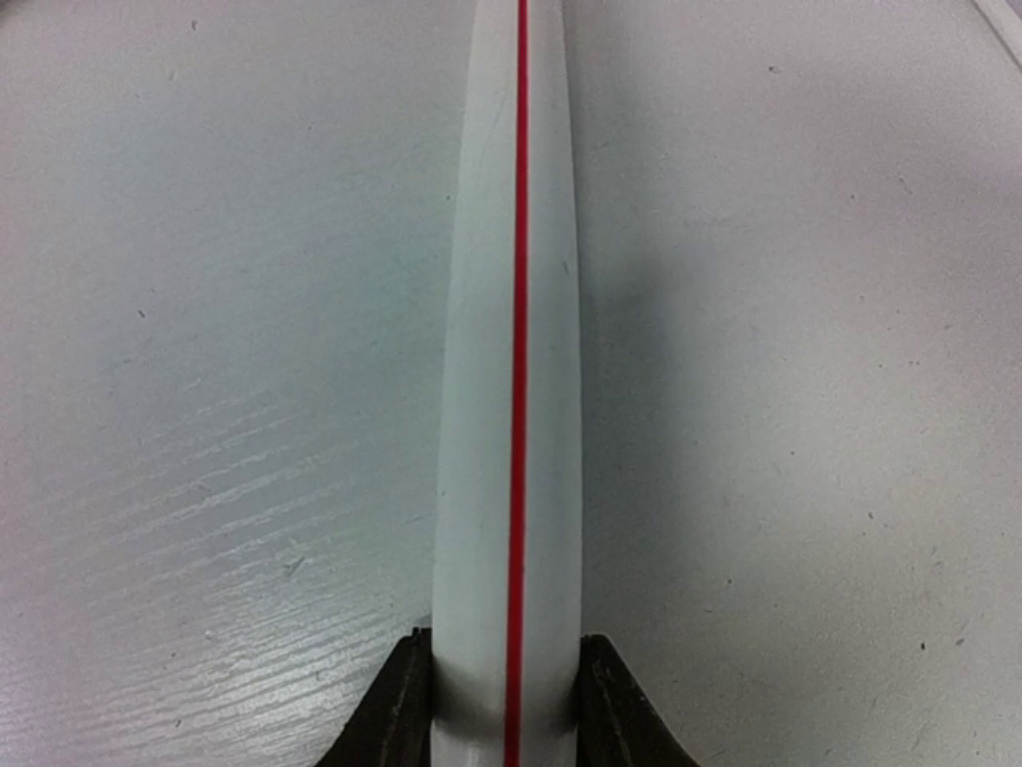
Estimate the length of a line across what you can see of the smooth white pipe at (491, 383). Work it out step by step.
Actual span: about 2.7 cm
Opposite edges: (444, 383), (578, 383)
Span in pixels = 578 - 444 = 134 px
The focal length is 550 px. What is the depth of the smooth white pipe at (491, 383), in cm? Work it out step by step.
Distance = focal length * actual span / span in pixels = 550 * 2.7 / 134 = 11.1 cm
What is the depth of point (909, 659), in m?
0.103
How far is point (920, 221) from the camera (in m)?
0.146
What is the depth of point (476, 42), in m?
0.145
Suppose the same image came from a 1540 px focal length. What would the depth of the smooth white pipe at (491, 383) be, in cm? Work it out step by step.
Distance = focal length * actual span / span in pixels = 1540 * 2.7 / 134 = 31.0 cm
